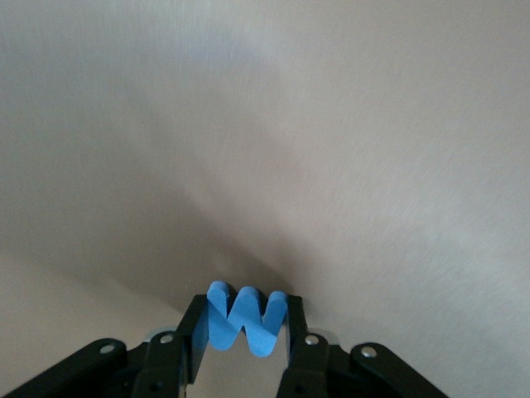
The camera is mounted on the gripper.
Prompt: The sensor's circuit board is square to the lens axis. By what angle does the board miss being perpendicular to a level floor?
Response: around 80°

